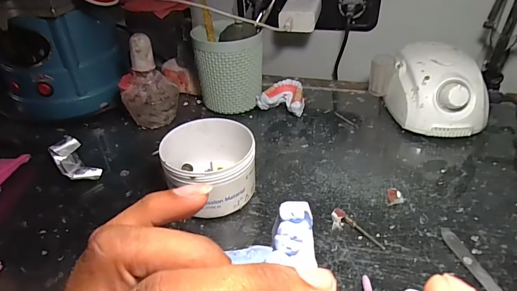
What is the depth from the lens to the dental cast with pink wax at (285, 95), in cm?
51.5
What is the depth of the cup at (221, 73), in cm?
50.9
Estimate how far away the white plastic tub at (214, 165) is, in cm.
37.3
